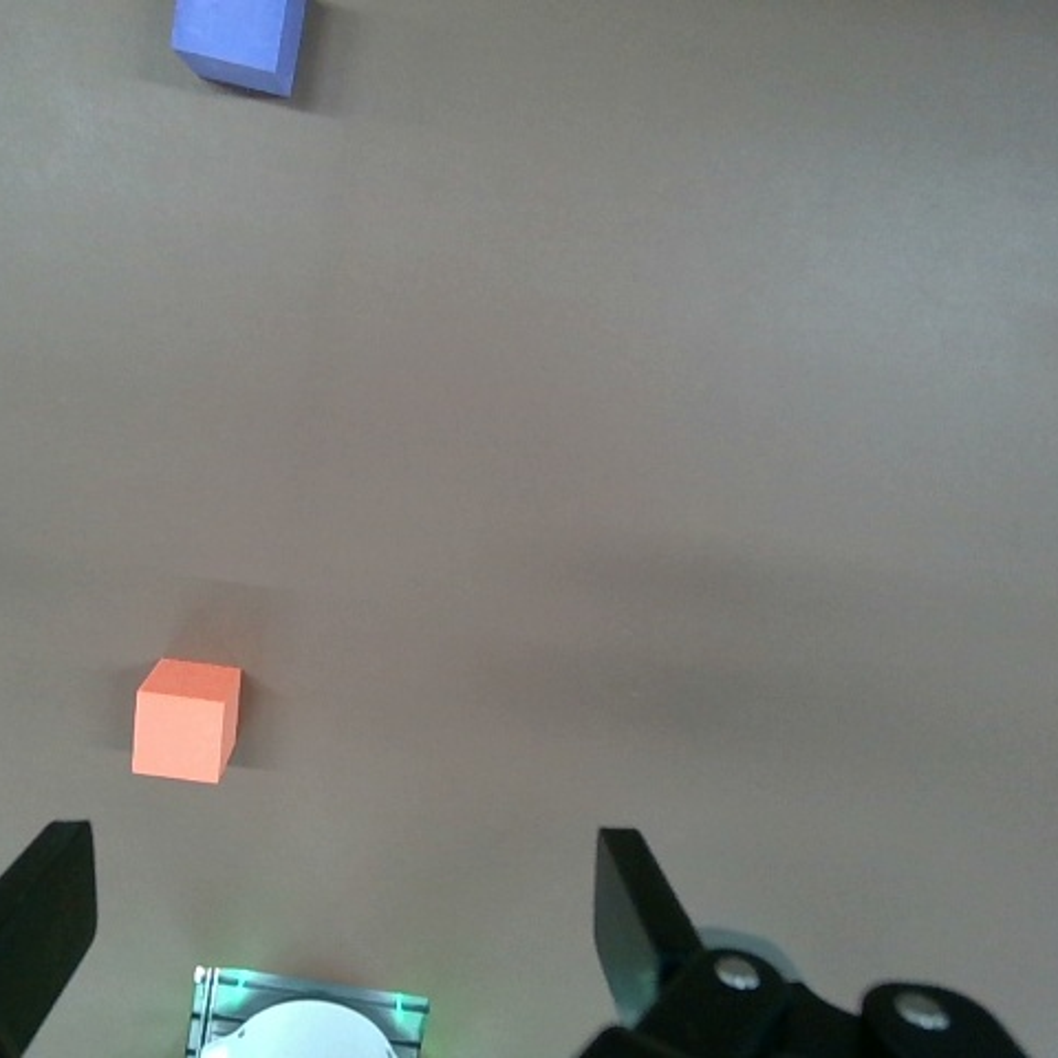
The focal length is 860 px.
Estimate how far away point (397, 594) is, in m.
0.619
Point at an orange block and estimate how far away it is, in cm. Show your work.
Location: (186, 706)
Opposite edges: (178, 776), (193, 663)
Size in the image = √((193 − 178)² + (776 − 663)²) = 114 px
True size ≈ 8.1 cm
Depth = focal length × true size ÷ size in the image = 860 × 8.1 ÷ 114 = 61.1 cm
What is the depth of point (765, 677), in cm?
63.8
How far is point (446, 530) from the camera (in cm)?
60.7
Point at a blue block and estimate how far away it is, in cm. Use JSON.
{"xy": [234, 42], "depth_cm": 47.5}
